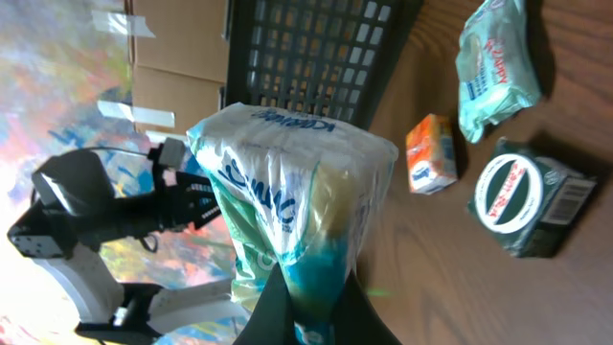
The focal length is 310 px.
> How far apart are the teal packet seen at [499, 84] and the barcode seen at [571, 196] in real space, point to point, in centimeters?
9.8 cm
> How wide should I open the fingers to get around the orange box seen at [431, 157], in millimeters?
48 mm
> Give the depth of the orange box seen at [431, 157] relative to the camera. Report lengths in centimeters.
31.1 cm
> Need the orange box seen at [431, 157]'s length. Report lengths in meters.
0.080 m
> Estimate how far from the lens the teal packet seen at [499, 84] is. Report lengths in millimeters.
236 mm
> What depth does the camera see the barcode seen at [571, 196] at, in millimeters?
182 mm
